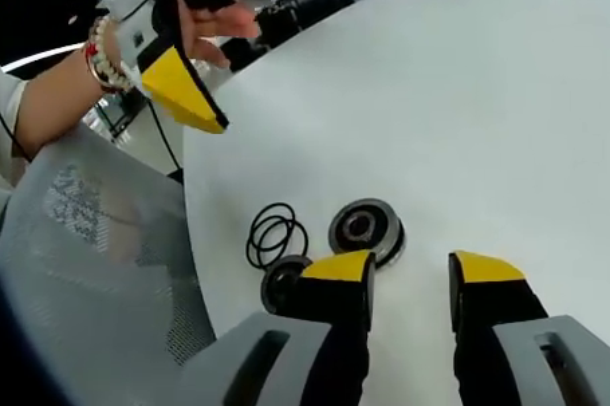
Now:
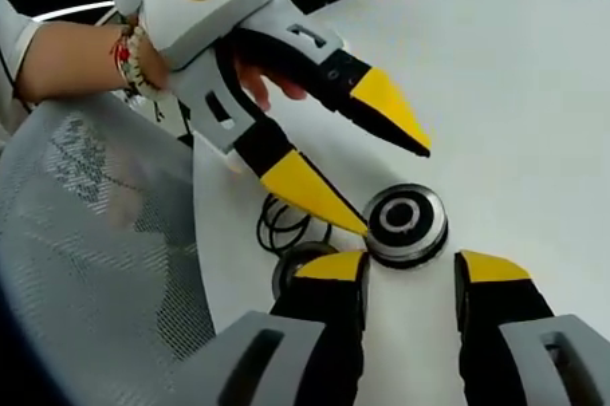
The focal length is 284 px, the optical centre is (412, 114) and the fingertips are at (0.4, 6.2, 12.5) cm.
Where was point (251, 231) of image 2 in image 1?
[241, 251]
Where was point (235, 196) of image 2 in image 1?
[225, 223]
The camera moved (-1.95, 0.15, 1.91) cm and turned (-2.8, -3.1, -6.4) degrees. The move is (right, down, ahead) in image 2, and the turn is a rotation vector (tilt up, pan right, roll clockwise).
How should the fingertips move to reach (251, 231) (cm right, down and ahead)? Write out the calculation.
Match in image 1: (241, 251)
Lens distortion: too large to triangulate
Depth ≈ 15.7 cm
Right of the camera ≈ -10.8 cm
Down from the camera ≈ 7.8 cm
Offset = (right, down, depth) - fingertips = (-10.8, 7.8, 15.7) - (0.4, 6.2, 12.5) = (-11.2, 1.6, 3.2) cm
Is that point where the fingertips would close? no
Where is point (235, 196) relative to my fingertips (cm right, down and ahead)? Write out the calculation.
Match in image 1: (225, 223)
Lens distortion: too large to triangulate
Depth ≈ 18.5 cm
Right of the camera ≈ -13.9 cm
Down from the camera ≈ 6.4 cm
Offset = (right, down, depth) - fingertips = (-13.9, 6.4, 18.5) - (0.4, 6.2, 12.5) = (-14.3, 0.2, 6.0) cm
Is that point where the fingertips would close? no
